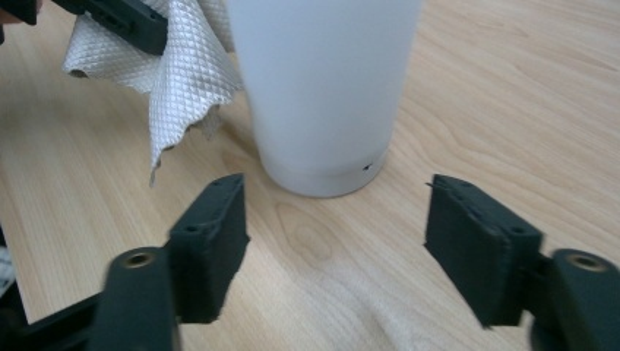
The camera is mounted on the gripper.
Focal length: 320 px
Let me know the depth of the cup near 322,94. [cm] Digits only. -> 13.0
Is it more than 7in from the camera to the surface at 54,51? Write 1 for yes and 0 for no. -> 1
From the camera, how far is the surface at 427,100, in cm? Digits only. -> 23.9
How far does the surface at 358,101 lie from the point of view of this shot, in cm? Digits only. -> 13.6
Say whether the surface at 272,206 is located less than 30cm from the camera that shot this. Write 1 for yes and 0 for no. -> 1
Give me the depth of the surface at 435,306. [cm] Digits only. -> 15.1
